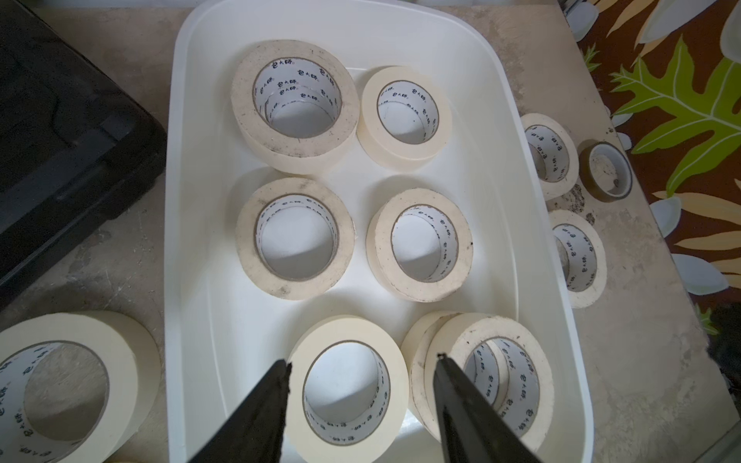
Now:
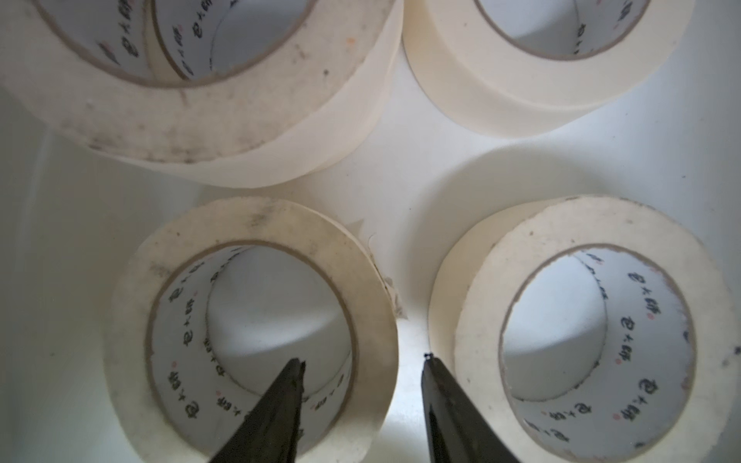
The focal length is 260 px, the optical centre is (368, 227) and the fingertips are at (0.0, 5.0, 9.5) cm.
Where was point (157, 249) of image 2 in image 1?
[261, 193]
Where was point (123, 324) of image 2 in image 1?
[245, 221]
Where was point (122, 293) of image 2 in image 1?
[246, 208]
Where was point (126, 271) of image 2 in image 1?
[248, 200]
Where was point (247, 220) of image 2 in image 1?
[298, 185]
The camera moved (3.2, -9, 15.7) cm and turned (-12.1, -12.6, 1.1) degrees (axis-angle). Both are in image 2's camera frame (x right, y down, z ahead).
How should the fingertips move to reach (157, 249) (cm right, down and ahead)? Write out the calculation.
Match in image 1: (261, 193)
Lens distortion: small
Corrected for the turn = (261, 193) rotated by (12.1, 12.6, -1.1) degrees = (319, 140)
Disparity in x = 319 - 157 = 162 px
Pixels from centre = 319 - 368 = -49 px
Depth = (focal length × move right - pixels from centre × move ahead) / disparity = (260 × 3.2 - (-49) × 15.7) / 162 = (832 - (-769.3)) / 162 = 1601.3 / 162 = 9.9 cm
Right of the camera = (x - centre x) × depth / focal length = (157 - 368) × 9.9 / 260 = -8.0 cm
Down from the camera = (y - centre y) × depth / focal length = (249 - 227) × 9.9 / 260 = 0.8 cm
Offset = (right, down, depth) - fingertips = (-8.0, 0.8, 9.9) - (0.0, 5.0, 9.5) = (-8.0, -4.2, 0.4) cm
Between the fingers? no
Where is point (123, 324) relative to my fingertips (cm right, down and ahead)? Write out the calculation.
Match in image 1: (245, 221)
Lens distortion: small
Corrected for the turn = (245, 221) rotated by (12.1, 12.6, -1.1) degrees = (307, 169)
Disparity in x = 307 - 123 = 184 px
Pixels from centre = 307 - 368 = -61 px
Depth = (focal length × move right - pixels from centre × move ahead) / disparity = (260 × 3.2 - (-61) × 15.7) / 184 = (832 - (-957.7)) / 184 = 1789.7 / 184 = 9.7 cm
Right of the camera ≈ -9.2 cm
Down from the camera ≈ 3.4 cm
Offset = (right, down, depth) - fingertips = (-9.2, 3.4, 9.7) - (0.0, 5.0, 9.5) = (-9.2, -1.6, 0.2) cm
Between the fingers? no
